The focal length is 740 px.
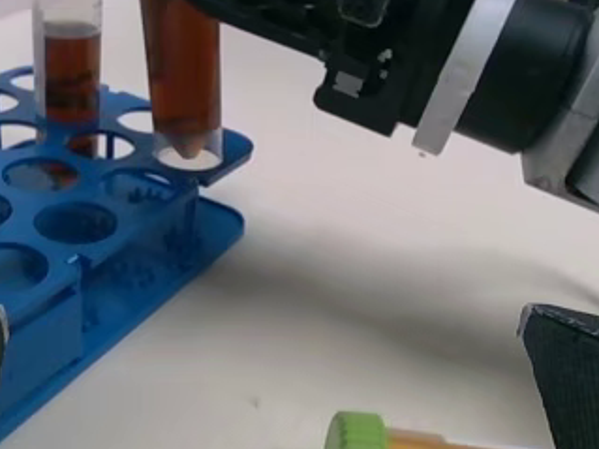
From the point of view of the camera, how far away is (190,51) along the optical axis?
268 millimetres

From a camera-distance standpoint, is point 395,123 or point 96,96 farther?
point 96,96

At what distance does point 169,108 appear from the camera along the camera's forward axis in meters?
0.281

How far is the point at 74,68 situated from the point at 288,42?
0.356 feet

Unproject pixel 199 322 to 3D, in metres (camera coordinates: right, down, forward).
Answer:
(-0.038, 0.037, 0.278)

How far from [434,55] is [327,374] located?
0.112 meters

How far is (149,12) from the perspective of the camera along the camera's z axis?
26.5 cm

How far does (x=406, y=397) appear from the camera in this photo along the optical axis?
25.8 cm

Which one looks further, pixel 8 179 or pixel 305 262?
pixel 305 262

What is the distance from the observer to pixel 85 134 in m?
0.308

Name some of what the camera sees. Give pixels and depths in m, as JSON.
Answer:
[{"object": "maroon tube", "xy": [177, 4], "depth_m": 0.256}]

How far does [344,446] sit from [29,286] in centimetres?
10.4

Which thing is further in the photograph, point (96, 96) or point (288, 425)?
point (96, 96)

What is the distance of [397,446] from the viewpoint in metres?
0.199

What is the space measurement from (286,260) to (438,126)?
0.114m

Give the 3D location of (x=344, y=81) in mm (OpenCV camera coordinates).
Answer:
(13, -44, 238)

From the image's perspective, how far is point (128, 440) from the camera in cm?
22.1

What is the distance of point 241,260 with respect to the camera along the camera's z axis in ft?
1.052
